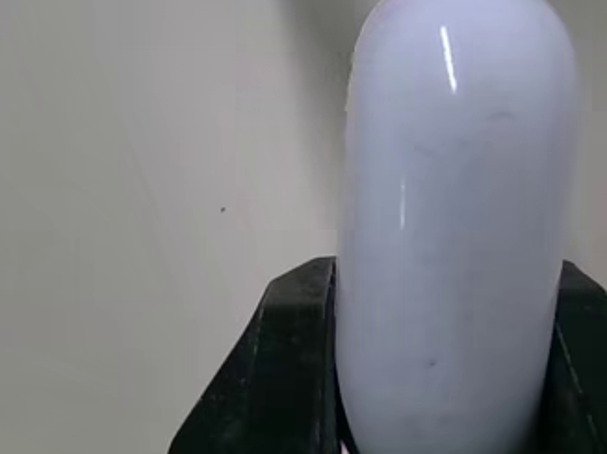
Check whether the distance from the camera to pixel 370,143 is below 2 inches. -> Nope
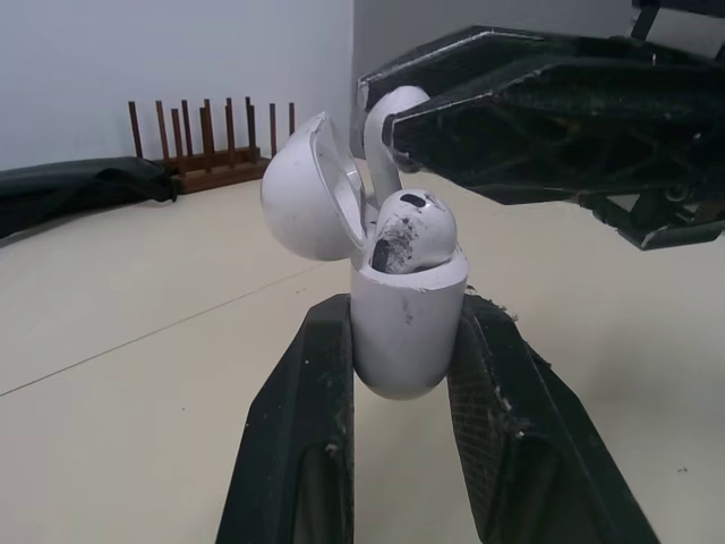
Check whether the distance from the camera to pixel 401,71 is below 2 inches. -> Nope
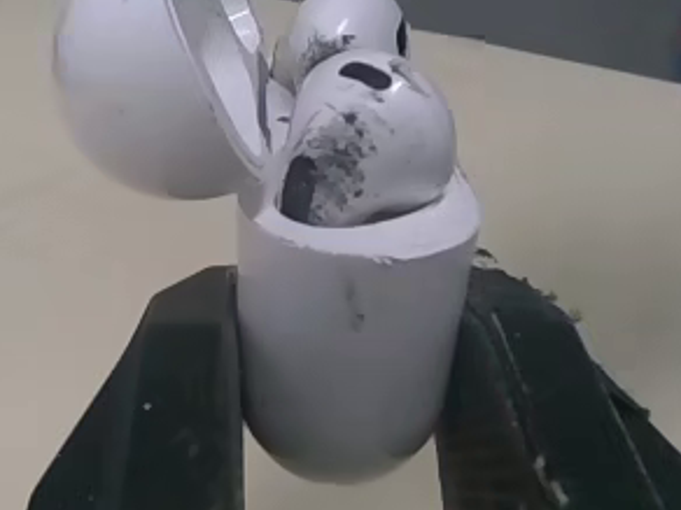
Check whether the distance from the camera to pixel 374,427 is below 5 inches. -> Yep
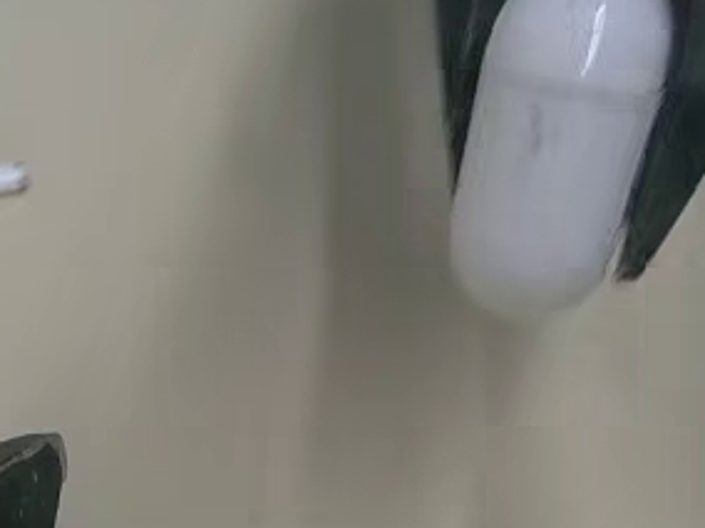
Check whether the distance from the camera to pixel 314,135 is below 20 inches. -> Yep
